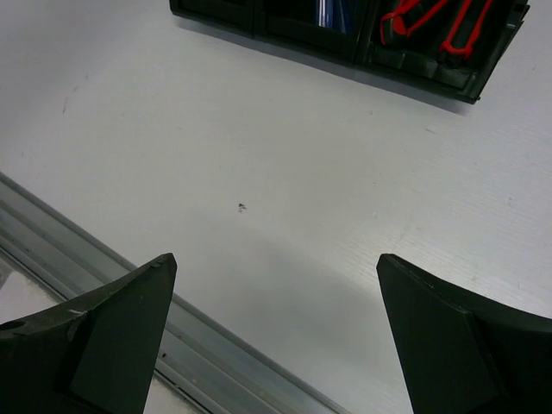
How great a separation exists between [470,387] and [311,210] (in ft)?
0.892

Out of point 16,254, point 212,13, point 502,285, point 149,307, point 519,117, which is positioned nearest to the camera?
point 149,307

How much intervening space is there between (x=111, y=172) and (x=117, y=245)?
3.63 inches

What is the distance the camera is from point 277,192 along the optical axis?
359 millimetres

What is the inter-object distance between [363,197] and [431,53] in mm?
146

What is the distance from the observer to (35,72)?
1.572 ft

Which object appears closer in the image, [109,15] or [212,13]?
[212,13]

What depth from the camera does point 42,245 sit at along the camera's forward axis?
1.368ft

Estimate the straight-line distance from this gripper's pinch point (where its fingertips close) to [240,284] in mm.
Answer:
211

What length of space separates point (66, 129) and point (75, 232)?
0.466 feet

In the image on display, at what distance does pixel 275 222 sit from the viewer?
353 millimetres

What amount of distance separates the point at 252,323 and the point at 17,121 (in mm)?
433

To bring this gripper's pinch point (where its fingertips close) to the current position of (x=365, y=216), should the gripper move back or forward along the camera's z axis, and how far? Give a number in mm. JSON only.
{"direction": "forward", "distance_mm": 185}

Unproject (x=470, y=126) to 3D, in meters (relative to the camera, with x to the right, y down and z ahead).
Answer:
(0.186, -0.081, 0.329)

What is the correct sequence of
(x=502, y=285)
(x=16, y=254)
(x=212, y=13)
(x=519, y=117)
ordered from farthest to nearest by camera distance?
(x=16, y=254)
(x=212, y=13)
(x=519, y=117)
(x=502, y=285)

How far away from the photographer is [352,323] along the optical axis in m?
0.316

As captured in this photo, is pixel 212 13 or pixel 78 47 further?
pixel 78 47

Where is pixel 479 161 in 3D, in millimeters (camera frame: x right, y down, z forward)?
(189, -45, 320)

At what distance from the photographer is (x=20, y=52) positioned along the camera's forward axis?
1.623 feet

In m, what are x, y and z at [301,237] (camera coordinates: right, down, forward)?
(0.021, 0.029, 0.344)

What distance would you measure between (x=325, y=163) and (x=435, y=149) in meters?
0.109

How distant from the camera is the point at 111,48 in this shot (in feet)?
1.493

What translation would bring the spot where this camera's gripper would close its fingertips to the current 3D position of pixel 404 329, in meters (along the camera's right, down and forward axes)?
(0.046, 0.019, -0.031)

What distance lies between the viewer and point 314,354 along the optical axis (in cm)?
31.8

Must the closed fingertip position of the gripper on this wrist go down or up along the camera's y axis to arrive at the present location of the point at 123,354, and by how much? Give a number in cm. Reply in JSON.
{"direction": "down", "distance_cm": 2.0}

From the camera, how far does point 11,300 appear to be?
1.324 feet

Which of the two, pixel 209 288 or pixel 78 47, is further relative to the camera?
pixel 78 47
